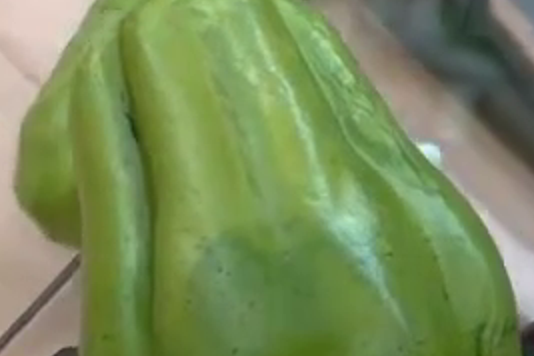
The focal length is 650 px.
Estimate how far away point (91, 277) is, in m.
0.098
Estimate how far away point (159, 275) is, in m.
0.092
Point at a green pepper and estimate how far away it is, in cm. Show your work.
Location: (281, 295)
Edge pixels: (84, 317), (510, 294)
Apparent span = sqrt((510 - 84)^2 + (317 - 294)^2) = 427 px
Real span: about 6.2 cm
Distance from the camera = focal length * real span / apparent span = 650 * 6.2 / 427 = 9.4 cm
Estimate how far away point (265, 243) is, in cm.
8.9
